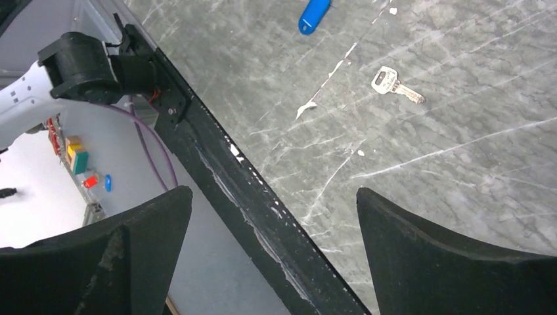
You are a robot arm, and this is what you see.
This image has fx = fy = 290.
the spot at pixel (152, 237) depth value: 106 mm
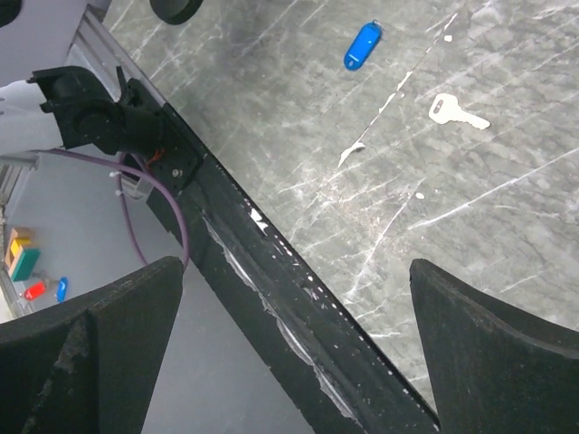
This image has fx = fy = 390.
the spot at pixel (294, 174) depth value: 435 mm
